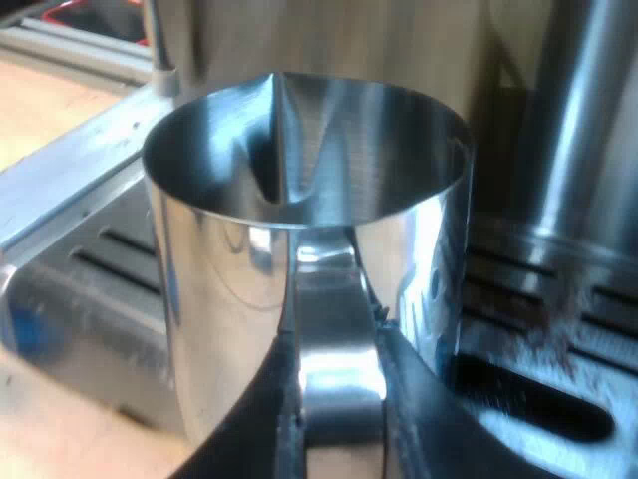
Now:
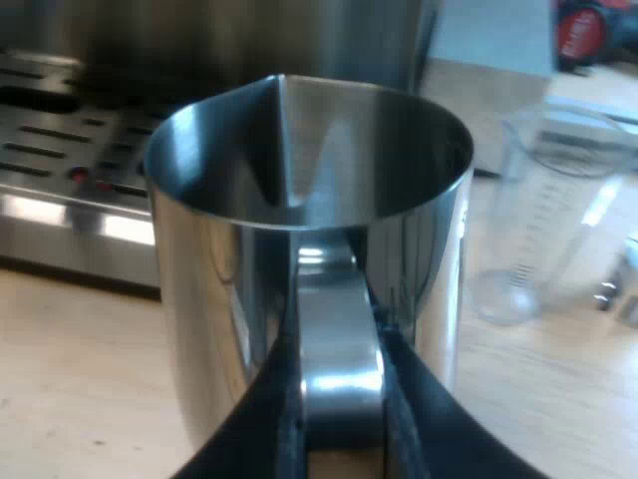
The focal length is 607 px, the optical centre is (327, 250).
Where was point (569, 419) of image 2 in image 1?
out of view
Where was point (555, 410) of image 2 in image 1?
out of view
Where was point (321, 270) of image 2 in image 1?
moved
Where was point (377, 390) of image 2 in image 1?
moved
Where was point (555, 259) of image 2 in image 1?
out of view
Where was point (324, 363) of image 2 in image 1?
moved
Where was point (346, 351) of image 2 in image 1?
moved
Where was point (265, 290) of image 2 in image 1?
moved
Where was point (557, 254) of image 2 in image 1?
out of view
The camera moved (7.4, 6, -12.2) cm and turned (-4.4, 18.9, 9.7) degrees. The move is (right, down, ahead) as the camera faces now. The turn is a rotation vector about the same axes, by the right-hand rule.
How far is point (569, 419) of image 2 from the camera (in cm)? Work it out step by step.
Same point in image 1: out of view, so can't triangulate
Depth by eye: about 30.3 cm
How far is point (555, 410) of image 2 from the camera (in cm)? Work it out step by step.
Same point in image 1: out of view, so can't triangulate
Depth by eye: about 30.6 cm
